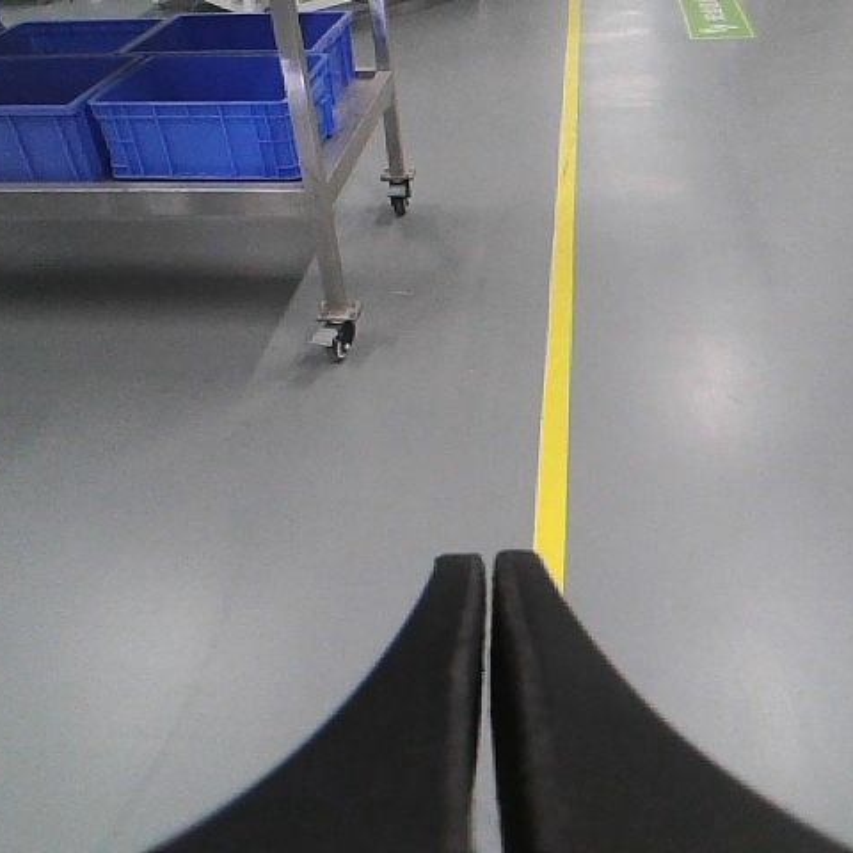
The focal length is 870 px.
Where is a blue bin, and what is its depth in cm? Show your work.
Position in the image: (196, 116)
Endpoints: (96, 117), (290, 117)
Size in pixels = 290 − 96 = 194 px
Physical size ≈ 41.0 cm
Depth = focal length × physical size / size in pixels = 870 × 41.0 / 194 = 183.9 cm
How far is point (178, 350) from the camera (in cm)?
201.6
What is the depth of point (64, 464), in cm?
171.3
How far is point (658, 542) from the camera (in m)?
1.480
